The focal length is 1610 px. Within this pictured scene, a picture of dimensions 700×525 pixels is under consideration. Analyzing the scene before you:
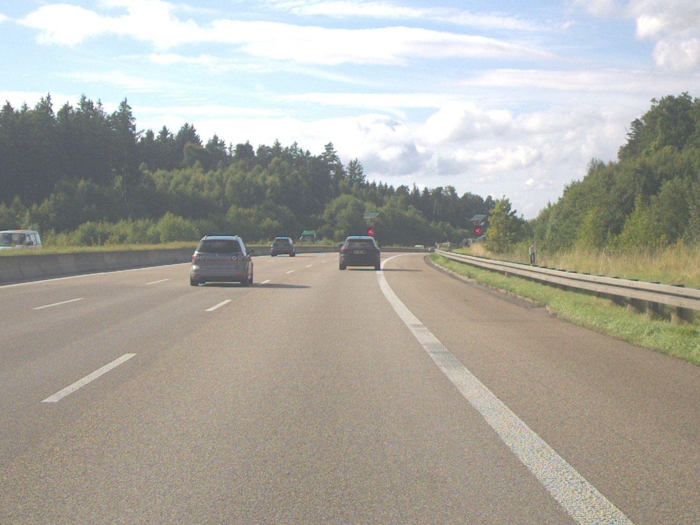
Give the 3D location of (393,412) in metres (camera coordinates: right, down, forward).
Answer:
(0.37, 1.28, 13.76)

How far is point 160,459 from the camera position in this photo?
35.5ft

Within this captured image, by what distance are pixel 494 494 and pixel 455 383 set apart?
277 inches

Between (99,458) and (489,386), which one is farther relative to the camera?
(489,386)

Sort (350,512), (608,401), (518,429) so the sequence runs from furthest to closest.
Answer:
(608,401) > (518,429) > (350,512)

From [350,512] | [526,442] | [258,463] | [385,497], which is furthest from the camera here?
[526,442]

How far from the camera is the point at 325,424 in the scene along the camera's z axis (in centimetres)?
1287

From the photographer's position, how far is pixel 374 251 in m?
74.5

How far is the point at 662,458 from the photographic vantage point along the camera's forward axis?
36.4ft

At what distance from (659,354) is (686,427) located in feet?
25.3

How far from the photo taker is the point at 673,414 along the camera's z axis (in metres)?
13.7

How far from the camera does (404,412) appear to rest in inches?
542

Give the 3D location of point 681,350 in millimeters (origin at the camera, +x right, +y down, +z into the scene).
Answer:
(4305, 1135, 20917)

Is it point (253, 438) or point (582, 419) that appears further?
point (582, 419)

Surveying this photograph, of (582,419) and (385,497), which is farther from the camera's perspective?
(582,419)

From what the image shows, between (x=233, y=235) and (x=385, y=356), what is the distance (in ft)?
91.0

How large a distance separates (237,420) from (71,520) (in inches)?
176

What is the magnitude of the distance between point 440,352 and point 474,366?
2054 mm

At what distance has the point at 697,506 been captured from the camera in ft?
30.0

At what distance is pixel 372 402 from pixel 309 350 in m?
6.38

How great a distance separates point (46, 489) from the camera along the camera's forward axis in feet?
31.0

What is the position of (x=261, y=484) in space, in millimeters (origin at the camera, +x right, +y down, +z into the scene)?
(-539, 1342, 9768)

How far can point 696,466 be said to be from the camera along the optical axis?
1058 cm
